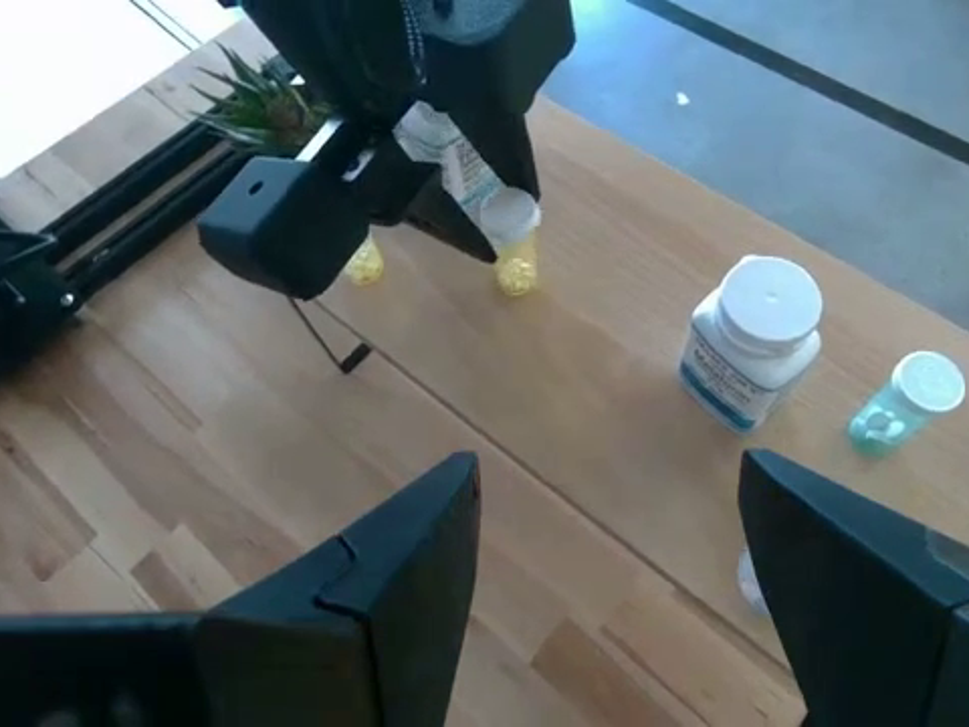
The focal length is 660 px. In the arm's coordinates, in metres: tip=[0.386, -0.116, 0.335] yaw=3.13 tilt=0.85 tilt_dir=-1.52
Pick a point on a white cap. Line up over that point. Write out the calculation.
White cap: at (929, 380)
Going straight down, the gripper lands at: (618, 652)
Offset right in the image ≈ 0.127 m
Offset up in the image ≈ 0.082 m
Image right, in the arm's axes = (cos(yaw), sin(yaw)) = (cos(3.13), sin(3.13)) = (-1.000, 0.012)
Image up, in the arm's axes = (-sin(yaw), cos(yaw)) = (-0.012, -1.000)
Move = offset right × image right + offset up × image up = 0.127 × (-1.000, 0.012) + 0.082 × (-0.012, -1.000) = (-0.128, -0.080) m
Target = tip + move = (0.386, -0.116) + (-0.128, -0.080) = (0.258, -0.196) m
Length of the move = √((-0.128)² + (-0.080)²) = 0.151 m
Lined up already (within 0.02 m)? 0.151 ≥ 0.02, so no
